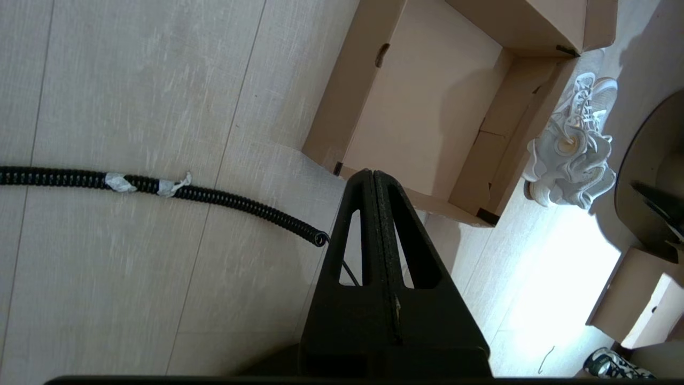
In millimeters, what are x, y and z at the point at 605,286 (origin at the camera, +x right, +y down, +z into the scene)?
(823, 277, 1067)

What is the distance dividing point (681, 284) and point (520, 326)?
18.23 inches

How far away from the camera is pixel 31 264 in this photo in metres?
0.452

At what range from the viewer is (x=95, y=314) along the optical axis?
0.503 metres

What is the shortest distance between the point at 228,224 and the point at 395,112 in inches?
12.32

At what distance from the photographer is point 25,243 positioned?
443 mm

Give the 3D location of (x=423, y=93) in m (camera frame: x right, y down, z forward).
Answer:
(0.131, -0.165, 0.552)

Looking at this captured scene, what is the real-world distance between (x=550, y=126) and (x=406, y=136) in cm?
30.9

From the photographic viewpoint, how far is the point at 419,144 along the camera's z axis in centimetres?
58.3

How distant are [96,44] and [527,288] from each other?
1.037 m

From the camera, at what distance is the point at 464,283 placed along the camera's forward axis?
0.820 m

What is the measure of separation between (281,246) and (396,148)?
25.4 cm

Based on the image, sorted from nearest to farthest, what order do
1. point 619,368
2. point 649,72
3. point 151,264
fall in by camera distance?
1. point 151,264
2. point 649,72
3. point 619,368

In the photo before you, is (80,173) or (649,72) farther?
(649,72)

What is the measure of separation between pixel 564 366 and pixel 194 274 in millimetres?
1260

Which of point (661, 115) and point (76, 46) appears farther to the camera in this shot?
point (661, 115)

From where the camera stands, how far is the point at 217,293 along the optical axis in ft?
1.872

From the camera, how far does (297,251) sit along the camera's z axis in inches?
23.97

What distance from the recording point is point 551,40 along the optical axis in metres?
0.502

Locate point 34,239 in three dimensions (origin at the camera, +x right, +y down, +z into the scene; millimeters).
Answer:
(-395, 55, 445)

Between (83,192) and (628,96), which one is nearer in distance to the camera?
(83,192)

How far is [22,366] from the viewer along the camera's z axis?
484 millimetres

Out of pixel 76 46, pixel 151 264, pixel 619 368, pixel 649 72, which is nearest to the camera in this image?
pixel 76 46
